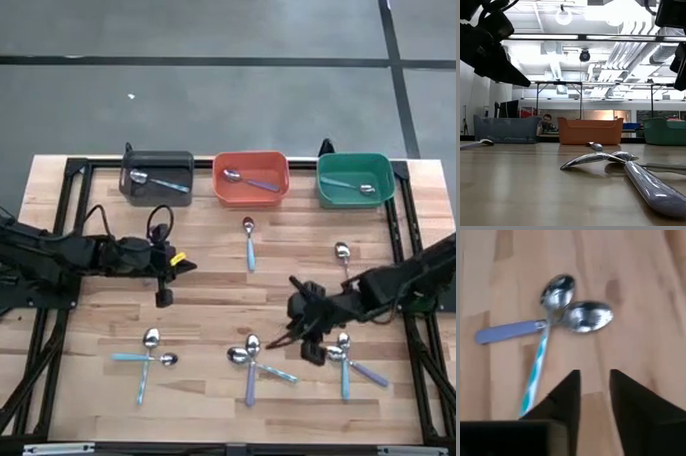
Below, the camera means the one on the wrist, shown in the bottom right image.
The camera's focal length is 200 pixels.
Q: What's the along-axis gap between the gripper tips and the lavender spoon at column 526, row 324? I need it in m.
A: About 0.126 meters
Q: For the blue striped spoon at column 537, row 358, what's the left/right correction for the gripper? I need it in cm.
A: Left by 5.1 centimeters
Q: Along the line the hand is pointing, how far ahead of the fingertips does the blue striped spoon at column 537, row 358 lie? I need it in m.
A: About 0.099 meters
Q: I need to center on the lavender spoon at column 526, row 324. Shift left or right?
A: Left
